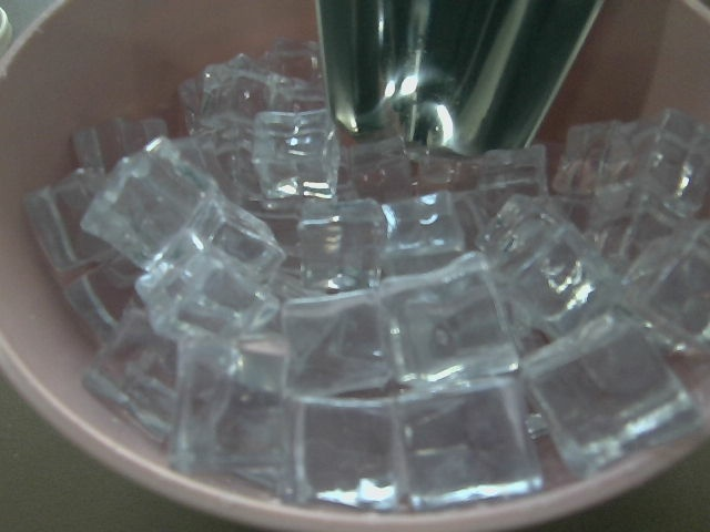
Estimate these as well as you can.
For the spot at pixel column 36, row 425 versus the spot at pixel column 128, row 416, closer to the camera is the spot at pixel column 128, row 416.
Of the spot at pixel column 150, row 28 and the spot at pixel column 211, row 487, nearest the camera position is the spot at pixel column 211, row 487.
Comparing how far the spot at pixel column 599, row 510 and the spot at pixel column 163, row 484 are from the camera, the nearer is the spot at pixel column 163, row 484.
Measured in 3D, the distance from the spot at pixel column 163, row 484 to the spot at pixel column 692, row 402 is 0.09 meters.
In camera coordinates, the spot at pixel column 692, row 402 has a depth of 0.09 meters.
